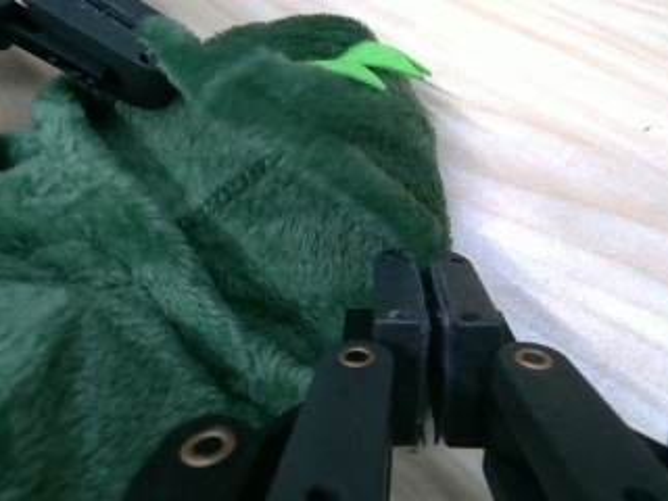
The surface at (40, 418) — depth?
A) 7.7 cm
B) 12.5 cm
A) 7.7 cm
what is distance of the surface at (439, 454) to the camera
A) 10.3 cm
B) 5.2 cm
A) 10.3 cm
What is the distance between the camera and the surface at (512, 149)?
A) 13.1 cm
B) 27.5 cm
A) 13.1 cm
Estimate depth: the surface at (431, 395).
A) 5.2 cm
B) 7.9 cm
B) 7.9 cm
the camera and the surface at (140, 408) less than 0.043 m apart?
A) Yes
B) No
B) No
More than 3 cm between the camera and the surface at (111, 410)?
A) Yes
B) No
A) Yes
